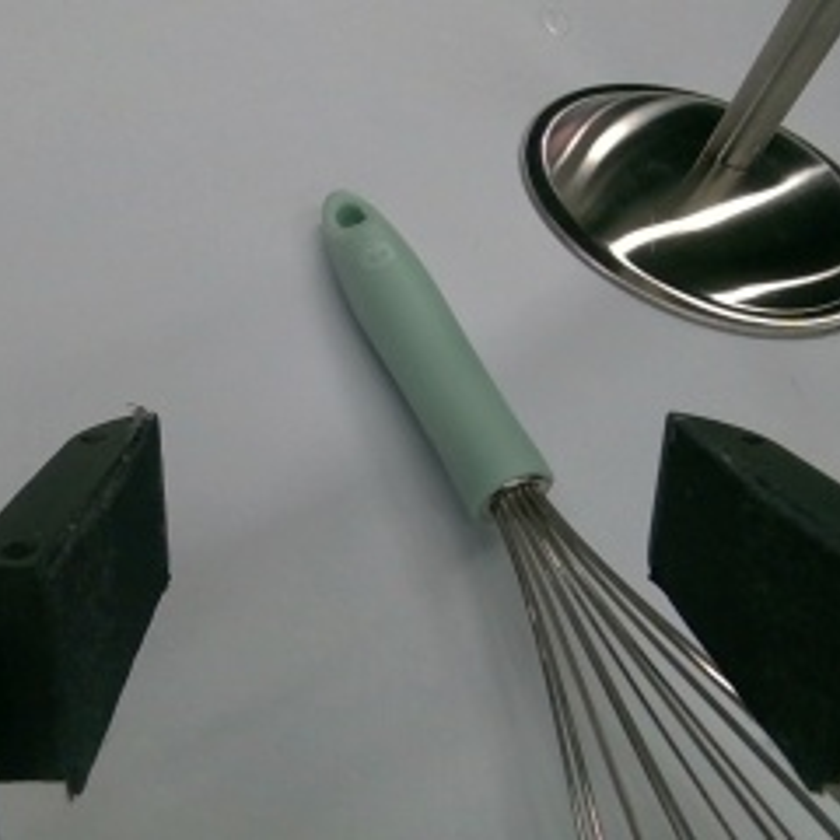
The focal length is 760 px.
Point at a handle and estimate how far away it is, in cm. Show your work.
Pixel: (428, 358)
Endpoints: (386, 371), (461, 326)
Span in pixels = √((461 - 386)² + (371 - 326)²) = 87 px
Physical span ≈ 2.4 cm
Distance from the camera = focal length × physical span / span in pixels = 760 × 2.4 / 87 = 21.0 cm
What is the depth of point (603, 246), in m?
0.27
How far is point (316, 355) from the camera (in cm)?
22.8
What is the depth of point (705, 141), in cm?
30.0
